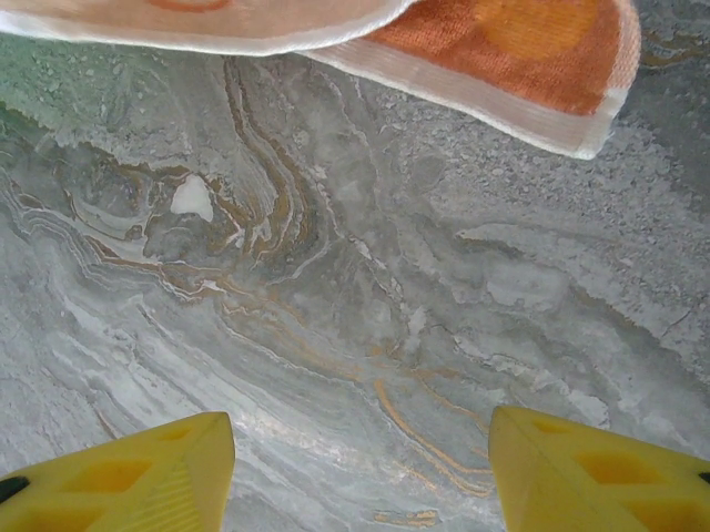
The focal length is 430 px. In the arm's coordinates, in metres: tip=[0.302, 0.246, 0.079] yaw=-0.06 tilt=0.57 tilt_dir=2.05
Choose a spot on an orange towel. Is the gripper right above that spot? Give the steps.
Orange towel: at (499, 45)
Where the gripper would land: (416, 373)
Error right in the picture ≈ 0.032 m
Error up in the picture ≈ 0.109 m
Picture right, in the arm's axes = (cos(yaw), sin(yaw)) = (cos(-0.06), sin(-0.06)) = (0.998, -0.060)
Picture up, in the arm's axes = (-sin(yaw), cos(yaw)) = (0.060, 0.998)
Move = error right × picture right + error up × picture up = 0.032 × (0.998, -0.060) + 0.109 × (0.060, 0.998) = (0.038, 0.107) m
Target = tip + move = (0.302, 0.246) + (0.038, 0.107) = (0.340, 0.353) m
Distance to move = √(0.038² + 0.107²) = 0.114 m
Lined up (within 0.02 m)? 0.114 ≥ 0.02, so no
